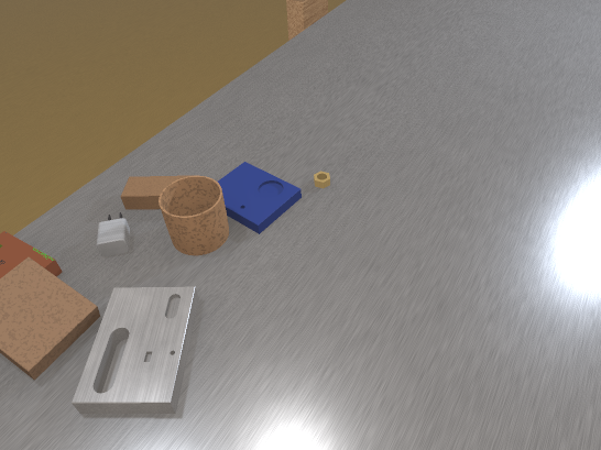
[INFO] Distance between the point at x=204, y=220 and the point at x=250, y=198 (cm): 8.7 centimeters
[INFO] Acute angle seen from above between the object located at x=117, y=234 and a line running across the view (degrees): 77°
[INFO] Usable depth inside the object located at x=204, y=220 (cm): 5.4 centimeters
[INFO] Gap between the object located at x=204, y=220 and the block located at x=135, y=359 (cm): 5.6 centimeters
